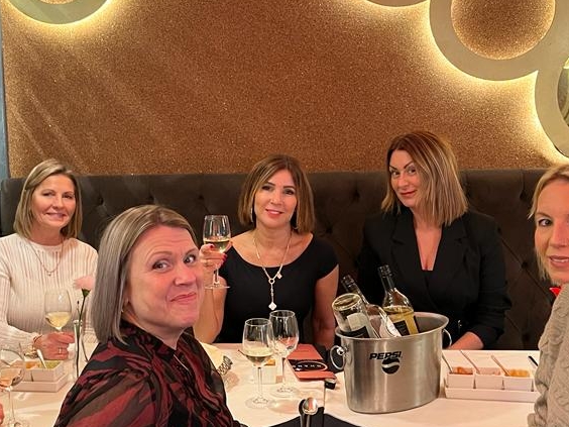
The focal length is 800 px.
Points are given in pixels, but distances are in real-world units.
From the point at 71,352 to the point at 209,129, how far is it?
166cm

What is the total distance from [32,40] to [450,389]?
259 centimetres

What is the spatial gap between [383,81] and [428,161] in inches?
30.4

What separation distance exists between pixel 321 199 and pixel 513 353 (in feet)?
4.28

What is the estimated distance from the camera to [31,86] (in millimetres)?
3656

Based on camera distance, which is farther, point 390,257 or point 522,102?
point 522,102

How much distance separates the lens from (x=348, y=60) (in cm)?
359

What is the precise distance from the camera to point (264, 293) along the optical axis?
2.91m

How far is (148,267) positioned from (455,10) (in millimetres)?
2543

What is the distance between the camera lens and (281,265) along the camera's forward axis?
293 centimetres

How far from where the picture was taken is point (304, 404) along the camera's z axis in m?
1.57

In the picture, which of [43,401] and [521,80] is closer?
[43,401]

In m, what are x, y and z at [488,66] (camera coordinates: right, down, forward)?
(0.89, -0.64, 3.54)

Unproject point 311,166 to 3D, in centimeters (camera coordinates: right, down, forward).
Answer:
(12, -22, 366)

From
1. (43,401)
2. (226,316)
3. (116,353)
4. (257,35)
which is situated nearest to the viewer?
(116,353)

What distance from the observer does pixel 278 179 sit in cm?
292

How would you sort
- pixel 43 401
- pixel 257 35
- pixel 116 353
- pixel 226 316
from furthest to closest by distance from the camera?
1. pixel 257 35
2. pixel 226 316
3. pixel 43 401
4. pixel 116 353

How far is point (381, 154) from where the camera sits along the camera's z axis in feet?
12.0

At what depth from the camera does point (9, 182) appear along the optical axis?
3.44m

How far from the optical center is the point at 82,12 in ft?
11.7

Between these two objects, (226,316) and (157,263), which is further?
(226,316)

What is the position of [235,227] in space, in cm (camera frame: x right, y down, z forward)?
(-21, 6, 343)

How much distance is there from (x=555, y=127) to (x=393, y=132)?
702 mm
